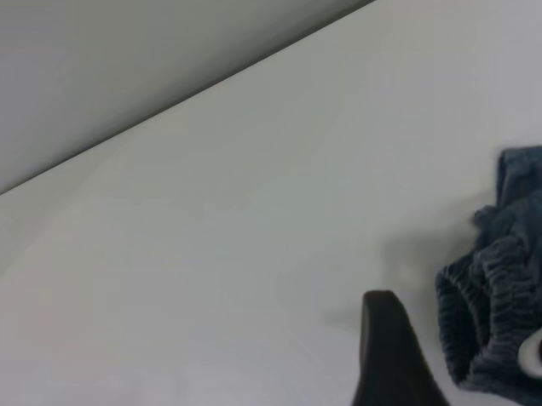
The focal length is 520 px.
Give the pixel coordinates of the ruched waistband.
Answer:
[487,313]

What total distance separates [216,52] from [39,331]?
0.365 metres

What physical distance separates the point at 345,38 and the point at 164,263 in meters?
0.293

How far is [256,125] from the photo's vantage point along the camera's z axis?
1.790 feet

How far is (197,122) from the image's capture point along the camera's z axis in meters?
0.575

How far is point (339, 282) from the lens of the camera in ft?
1.528

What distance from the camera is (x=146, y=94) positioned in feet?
1.953

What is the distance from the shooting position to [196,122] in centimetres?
57.6

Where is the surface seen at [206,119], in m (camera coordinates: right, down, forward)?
(-0.070, -0.091, 0.572)

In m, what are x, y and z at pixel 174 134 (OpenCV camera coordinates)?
(-0.108, -0.077, 0.584)

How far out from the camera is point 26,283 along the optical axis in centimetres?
61.3

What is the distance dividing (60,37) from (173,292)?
0.860 feet

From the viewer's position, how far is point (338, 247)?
0.473m

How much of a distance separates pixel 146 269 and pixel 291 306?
16.9cm

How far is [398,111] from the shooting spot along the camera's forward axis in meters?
0.483
